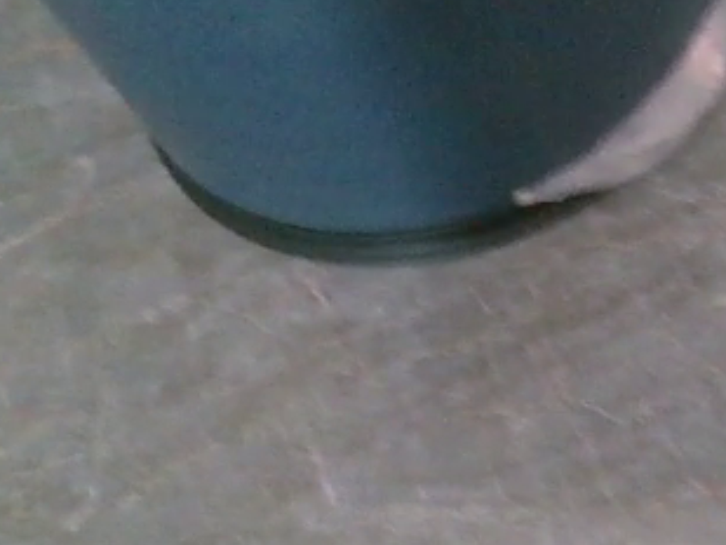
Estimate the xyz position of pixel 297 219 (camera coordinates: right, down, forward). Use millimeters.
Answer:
(-20, -17, 310)

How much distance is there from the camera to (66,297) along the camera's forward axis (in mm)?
352

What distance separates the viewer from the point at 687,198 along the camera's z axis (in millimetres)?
289

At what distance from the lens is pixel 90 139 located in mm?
386

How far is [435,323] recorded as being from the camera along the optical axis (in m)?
0.297

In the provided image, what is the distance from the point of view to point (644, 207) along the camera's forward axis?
29.2cm

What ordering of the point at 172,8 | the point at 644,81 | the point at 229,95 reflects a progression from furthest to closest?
the point at 644,81 → the point at 229,95 → the point at 172,8

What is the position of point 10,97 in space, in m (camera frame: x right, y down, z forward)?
(-0.144, -0.072, 0.414)

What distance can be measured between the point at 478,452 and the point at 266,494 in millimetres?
68

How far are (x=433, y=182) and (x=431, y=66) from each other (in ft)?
0.158

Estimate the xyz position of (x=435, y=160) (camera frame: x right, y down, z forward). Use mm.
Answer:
(22, -32, 270)

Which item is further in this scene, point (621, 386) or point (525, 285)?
point (525, 285)

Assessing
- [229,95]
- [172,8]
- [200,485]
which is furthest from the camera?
[200,485]

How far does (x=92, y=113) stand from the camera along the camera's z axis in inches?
15.47

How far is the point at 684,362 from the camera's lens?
10.38 inches

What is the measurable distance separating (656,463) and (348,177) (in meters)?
0.122

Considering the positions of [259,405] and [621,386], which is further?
[259,405]

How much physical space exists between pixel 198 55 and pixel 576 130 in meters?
0.109

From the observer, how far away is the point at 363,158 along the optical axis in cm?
26.9

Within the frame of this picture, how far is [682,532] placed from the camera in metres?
0.241

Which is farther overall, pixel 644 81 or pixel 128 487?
pixel 128 487

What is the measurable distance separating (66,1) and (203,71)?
0.038 meters
